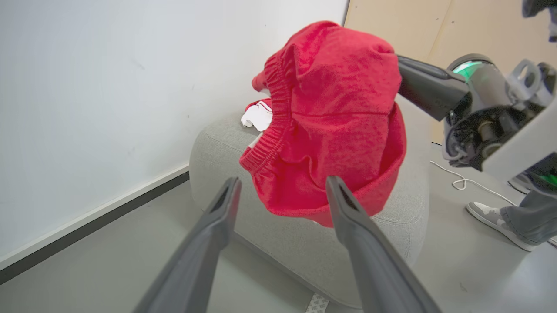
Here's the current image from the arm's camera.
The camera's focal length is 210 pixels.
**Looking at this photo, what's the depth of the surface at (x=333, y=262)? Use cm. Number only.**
40.1

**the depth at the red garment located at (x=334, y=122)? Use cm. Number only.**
13.6

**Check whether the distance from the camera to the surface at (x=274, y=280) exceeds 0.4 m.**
Yes.

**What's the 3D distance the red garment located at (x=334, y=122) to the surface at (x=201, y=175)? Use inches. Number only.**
18.0

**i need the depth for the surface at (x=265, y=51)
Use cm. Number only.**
91.9

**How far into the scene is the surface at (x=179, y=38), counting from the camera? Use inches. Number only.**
23.5

